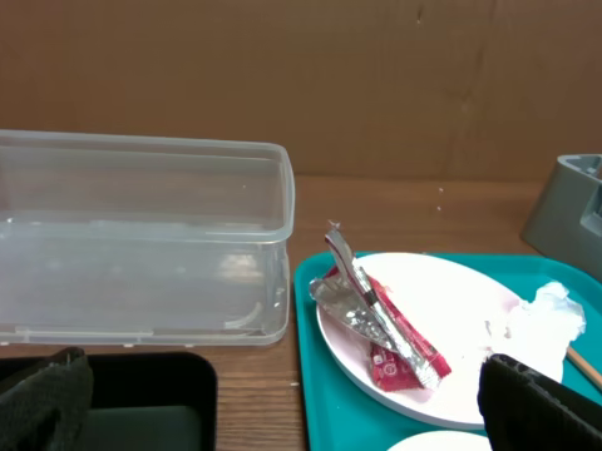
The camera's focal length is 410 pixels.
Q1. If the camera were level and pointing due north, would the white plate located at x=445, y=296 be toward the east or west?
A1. East

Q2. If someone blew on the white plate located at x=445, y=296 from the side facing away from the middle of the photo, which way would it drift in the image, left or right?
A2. Left

